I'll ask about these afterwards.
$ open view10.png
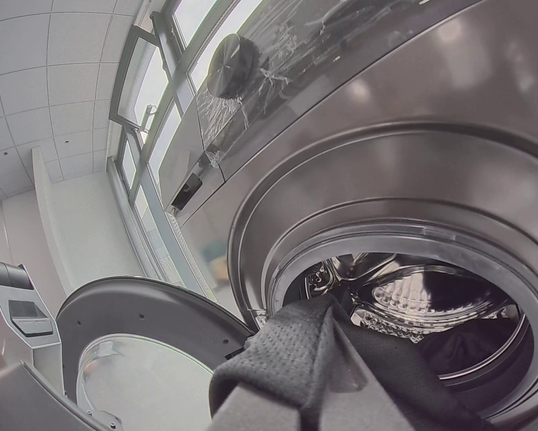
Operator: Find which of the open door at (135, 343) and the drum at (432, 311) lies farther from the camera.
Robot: drum
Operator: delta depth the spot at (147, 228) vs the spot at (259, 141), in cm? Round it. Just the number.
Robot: 297
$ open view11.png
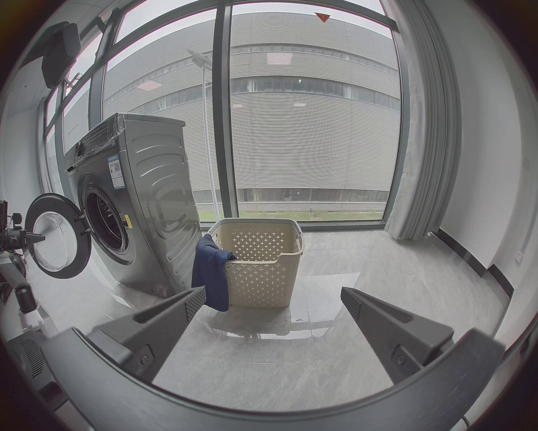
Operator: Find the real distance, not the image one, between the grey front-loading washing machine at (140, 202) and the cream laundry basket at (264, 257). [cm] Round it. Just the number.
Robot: 62
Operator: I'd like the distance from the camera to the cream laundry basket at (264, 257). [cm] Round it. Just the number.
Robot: 76
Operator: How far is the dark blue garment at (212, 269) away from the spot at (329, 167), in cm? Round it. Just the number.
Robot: 107
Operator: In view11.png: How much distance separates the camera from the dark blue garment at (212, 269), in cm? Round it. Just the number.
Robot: 45
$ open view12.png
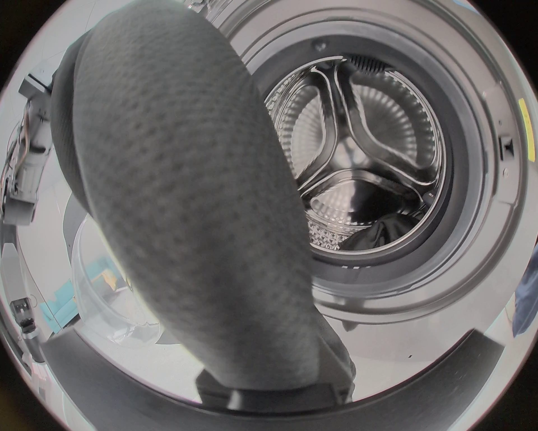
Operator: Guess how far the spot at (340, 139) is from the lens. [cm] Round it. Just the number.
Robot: 32
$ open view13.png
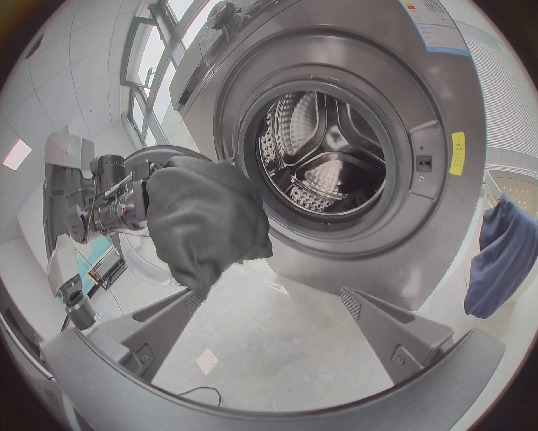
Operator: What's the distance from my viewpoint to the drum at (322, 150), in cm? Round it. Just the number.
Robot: 47
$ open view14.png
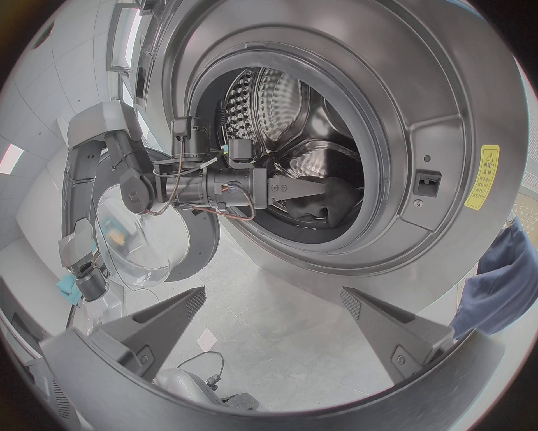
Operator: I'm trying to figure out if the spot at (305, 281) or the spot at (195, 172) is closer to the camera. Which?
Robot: spot at (195, 172)
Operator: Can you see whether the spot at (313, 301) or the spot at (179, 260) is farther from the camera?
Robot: spot at (313, 301)
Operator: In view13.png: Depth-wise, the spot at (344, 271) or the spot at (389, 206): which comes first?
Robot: spot at (389, 206)
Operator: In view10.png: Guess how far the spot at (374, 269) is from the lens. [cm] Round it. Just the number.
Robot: 46
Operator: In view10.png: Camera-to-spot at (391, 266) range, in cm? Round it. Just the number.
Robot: 42
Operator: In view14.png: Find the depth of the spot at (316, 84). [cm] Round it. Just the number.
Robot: 8
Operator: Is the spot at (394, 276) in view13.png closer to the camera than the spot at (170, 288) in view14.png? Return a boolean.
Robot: True
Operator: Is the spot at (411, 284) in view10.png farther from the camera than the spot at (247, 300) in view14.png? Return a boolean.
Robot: False
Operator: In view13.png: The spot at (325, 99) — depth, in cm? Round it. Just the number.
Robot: 35
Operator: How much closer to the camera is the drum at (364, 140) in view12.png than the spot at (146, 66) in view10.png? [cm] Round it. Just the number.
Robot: 144
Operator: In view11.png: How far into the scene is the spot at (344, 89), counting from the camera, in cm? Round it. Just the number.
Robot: 79
